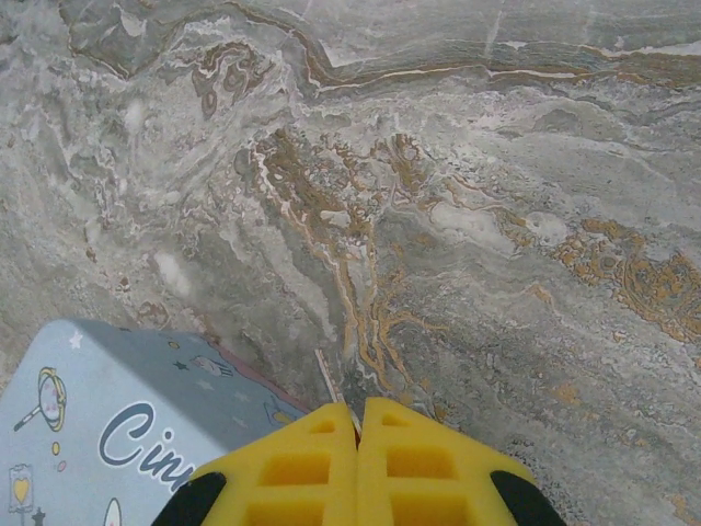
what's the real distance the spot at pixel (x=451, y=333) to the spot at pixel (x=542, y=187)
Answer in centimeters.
Straight line: 7.2cm.
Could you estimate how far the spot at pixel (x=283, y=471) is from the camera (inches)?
I'd estimate 2.9in.
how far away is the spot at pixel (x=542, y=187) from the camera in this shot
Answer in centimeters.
Maybe 17.8cm.
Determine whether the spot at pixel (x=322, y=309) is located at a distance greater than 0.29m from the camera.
No
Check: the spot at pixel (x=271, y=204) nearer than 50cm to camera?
Yes
